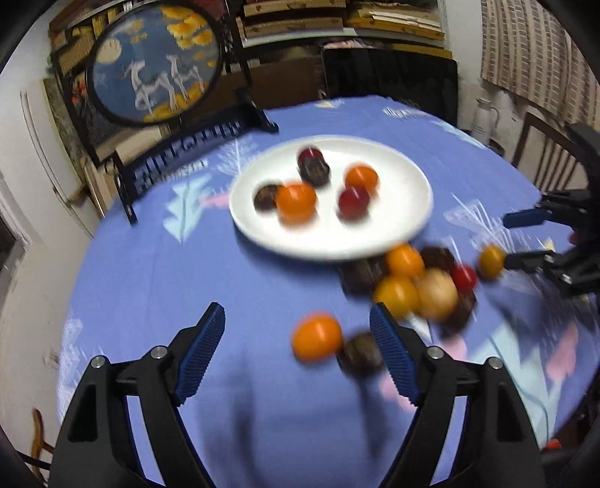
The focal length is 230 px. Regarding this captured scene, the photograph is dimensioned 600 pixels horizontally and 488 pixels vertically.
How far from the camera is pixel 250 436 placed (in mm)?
132

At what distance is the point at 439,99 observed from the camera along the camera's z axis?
1.085 m

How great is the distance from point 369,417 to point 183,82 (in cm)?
59.3

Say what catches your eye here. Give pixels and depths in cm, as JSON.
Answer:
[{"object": "orange round fruit", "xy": [317, 340], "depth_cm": 15.8}, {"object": "dark brown fruit", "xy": [359, 353], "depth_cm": 15.1}]

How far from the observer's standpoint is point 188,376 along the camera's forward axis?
6.6cm

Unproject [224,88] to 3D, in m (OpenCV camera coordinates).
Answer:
(-0.377, -0.818, 0.948)

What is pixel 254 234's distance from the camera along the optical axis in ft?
0.771

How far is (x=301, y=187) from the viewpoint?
251 mm

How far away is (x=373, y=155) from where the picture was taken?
33.4cm

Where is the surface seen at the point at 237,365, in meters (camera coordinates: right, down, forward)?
(-0.052, 0.102, 0.176)

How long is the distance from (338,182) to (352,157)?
0.234 feet

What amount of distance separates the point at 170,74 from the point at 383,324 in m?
0.533

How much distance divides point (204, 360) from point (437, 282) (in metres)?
0.179

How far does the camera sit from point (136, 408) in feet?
0.468

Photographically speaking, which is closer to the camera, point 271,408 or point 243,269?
point 271,408

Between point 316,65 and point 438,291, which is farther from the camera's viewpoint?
point 316,65

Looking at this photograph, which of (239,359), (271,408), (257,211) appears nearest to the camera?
(271,408)

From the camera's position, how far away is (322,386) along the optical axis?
0.156 meters
